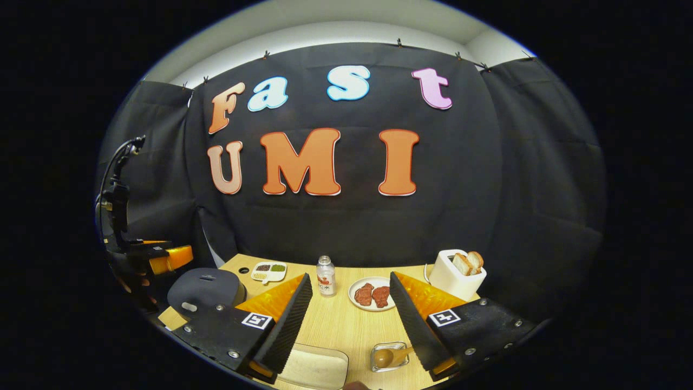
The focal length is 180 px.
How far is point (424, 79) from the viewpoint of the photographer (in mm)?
571

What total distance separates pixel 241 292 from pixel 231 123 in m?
0.826

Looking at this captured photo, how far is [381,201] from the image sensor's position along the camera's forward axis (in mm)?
698

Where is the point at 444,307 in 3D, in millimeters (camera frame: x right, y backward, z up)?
(58, -71, -74)

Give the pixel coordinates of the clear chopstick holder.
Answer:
[404, 362]

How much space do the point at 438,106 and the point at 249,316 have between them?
0.887 m

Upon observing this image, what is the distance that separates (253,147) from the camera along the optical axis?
684 millimetres

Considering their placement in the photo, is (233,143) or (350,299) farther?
(233,143)

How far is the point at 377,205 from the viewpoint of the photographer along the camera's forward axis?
703 mm

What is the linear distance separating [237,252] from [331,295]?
68.5cm

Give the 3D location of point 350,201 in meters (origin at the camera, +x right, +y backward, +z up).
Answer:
(0.013, -0.711, -0.014)

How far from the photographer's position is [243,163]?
0.705 metres

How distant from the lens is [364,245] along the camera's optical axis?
2.444 ft

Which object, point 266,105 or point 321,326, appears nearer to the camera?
point 321,326

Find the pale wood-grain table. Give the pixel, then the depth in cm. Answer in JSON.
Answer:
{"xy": [346, 324], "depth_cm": 38.9}

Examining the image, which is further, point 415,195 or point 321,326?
point 415,195

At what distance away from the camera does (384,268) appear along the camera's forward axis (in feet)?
2.334

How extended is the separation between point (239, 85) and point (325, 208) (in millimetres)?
877

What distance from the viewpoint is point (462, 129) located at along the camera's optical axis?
0.601m
